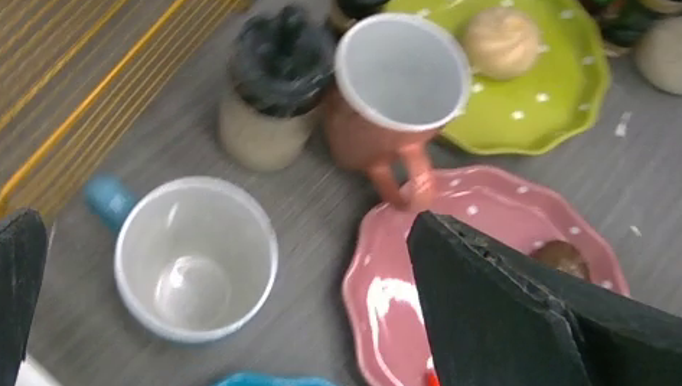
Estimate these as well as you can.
Estimate the distance that separates point (x=42, y=244) and point (x=276, y=199). I need it in meters.
0.303 meters.

Please verify whether the lens is less than 0.2 meters from point (x=42, y=244).
Yes.

What is the distance between the camera and point (x=336, y=85)? I need it in meters.
0.371 meters.

How far does the camera sit from point (x=2, y=143)? I need it in meters.
0.405 meters.

